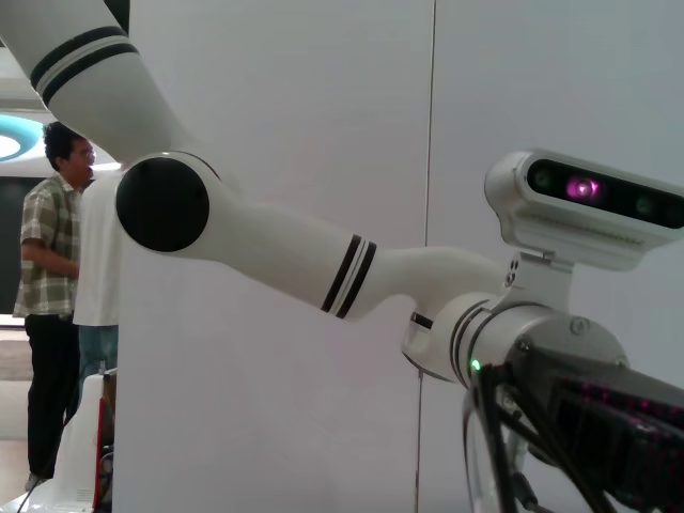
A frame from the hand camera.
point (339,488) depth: 785mm
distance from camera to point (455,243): 756mm
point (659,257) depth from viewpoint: 750mm
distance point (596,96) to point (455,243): 233mm
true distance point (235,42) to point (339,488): 548mm
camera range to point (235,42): 768mm
